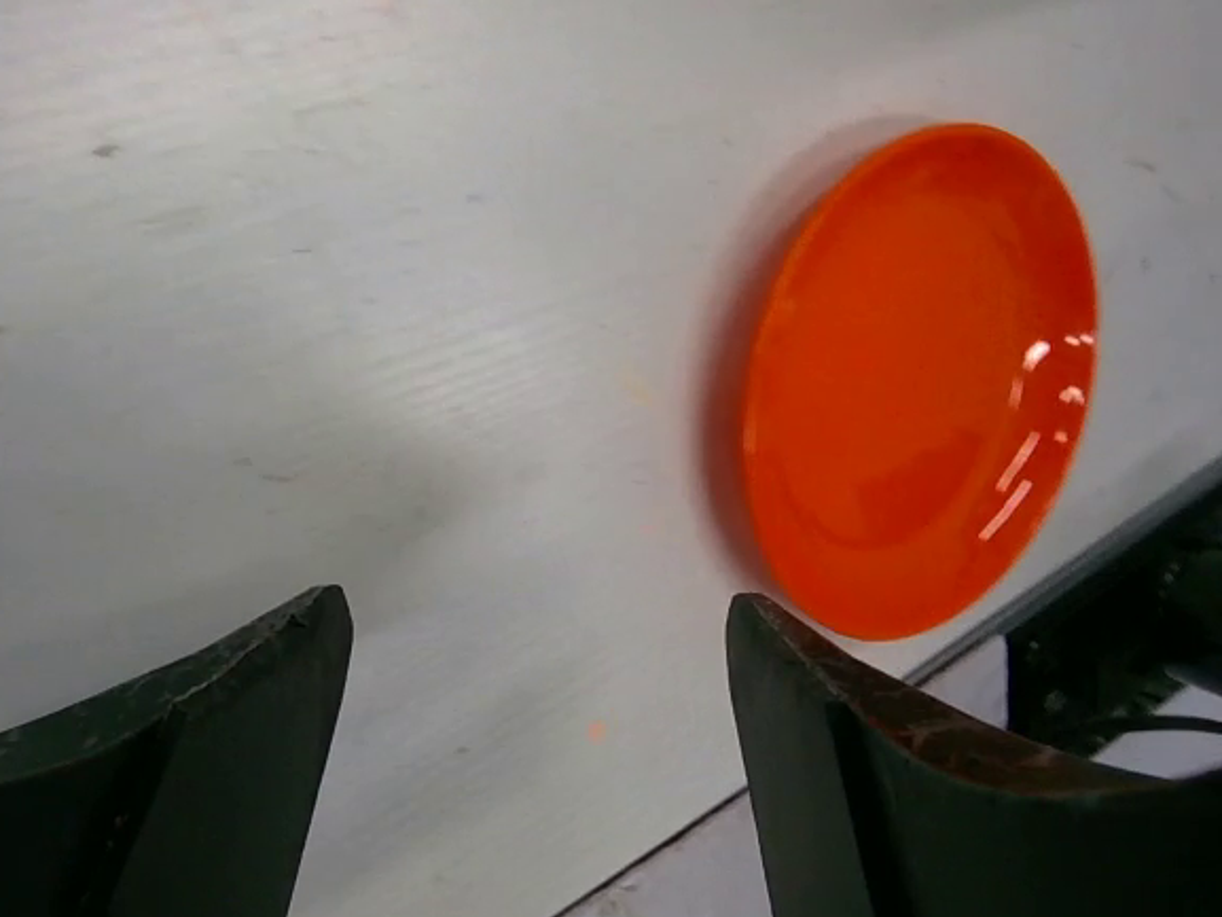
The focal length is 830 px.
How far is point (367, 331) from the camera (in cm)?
17.7
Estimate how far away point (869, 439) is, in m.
0.251
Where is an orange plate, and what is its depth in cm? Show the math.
Pixel: (915, 401)
Endpoints: (834, 628), (1005, 133)
Span in pixels = √((1005 − 834)² + (628 − 133)²) = 524 px
Real span ≈ 14.7 cm
Distance from the camera = focal length × real span ÷ span in pixels = 830 × 14.7 ÷ 524 = 23.3 cm
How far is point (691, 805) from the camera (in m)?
0.262
